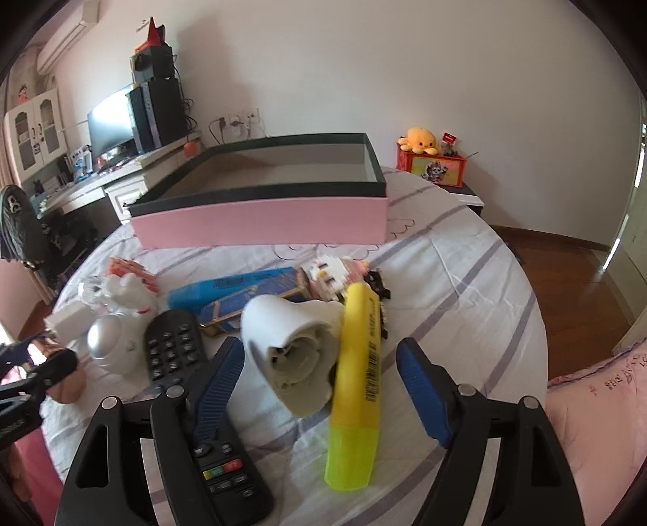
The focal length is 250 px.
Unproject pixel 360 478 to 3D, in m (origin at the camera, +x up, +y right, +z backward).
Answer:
(-0.087, 0.018, -0.081)

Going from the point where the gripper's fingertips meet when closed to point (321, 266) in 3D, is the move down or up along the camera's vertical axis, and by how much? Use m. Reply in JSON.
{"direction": "up", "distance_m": 0.043}

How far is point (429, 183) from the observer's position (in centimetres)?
32.9

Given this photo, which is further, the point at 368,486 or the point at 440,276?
the point at 440,276

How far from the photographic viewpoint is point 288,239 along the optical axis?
230mm

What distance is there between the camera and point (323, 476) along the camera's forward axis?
0.09 meters

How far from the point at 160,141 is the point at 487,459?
54.80 inches

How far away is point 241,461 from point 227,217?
7.80 inches

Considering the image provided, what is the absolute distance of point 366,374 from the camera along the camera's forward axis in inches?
4.05

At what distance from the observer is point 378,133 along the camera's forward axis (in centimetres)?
114.3

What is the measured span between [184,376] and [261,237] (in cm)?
14.7

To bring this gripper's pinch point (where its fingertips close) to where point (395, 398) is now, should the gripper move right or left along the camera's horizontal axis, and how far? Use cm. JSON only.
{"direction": "right", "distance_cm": 4.0}

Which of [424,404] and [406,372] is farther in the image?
[406,372]

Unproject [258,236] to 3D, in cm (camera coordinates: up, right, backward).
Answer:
(3.9, -5.7, -23.1)

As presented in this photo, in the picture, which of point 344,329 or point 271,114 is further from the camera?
point 271,114

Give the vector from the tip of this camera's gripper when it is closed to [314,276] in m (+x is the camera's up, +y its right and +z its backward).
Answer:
(0.037, -0.004, -0.029)

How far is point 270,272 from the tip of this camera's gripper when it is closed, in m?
0.08

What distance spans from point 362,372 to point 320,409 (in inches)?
1.44

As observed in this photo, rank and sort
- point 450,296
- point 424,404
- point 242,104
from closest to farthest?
1. point 424,404
2. point 450,296
3. point 242,104

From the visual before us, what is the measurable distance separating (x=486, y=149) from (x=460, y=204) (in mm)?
1320

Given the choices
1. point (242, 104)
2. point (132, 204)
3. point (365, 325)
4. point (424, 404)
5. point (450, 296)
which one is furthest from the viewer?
point (242, 104)

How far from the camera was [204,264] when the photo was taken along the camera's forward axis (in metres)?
0.22

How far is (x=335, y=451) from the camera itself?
88mm

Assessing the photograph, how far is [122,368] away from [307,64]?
1.38 meters

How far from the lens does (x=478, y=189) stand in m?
1.27

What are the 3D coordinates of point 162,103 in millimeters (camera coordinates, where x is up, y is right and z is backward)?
(850, -765, -819)

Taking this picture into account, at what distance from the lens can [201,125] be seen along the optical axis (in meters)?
1.14
